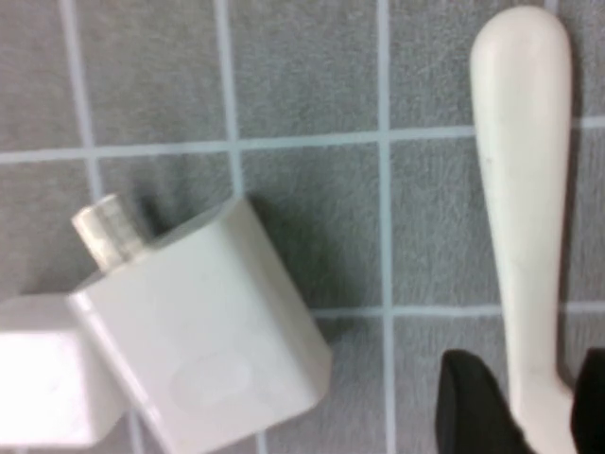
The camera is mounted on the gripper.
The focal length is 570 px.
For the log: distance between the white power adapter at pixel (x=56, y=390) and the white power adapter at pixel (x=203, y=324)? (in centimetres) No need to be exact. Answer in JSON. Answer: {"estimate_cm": 4}
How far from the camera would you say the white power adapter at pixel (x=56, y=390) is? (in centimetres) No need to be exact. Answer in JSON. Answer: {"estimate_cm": 15}
